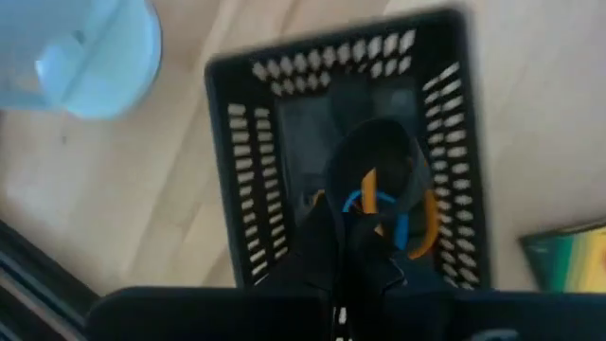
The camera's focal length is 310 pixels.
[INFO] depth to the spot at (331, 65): 0.150 meters
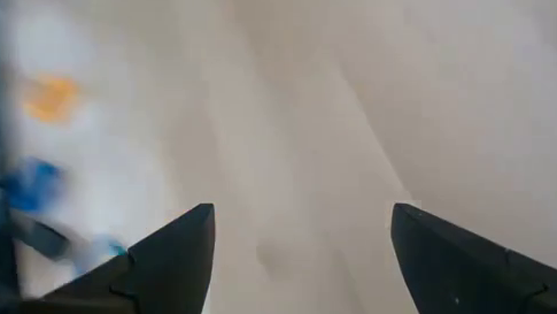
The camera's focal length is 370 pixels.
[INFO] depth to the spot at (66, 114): 0.353 meters
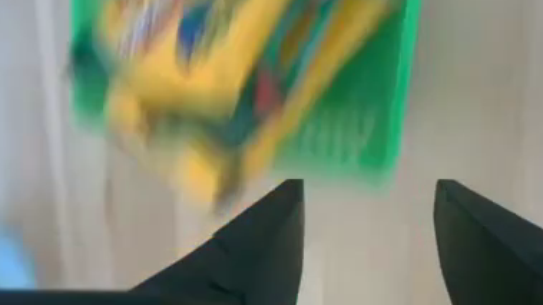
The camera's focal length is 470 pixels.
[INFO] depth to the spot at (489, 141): 0.207 meters
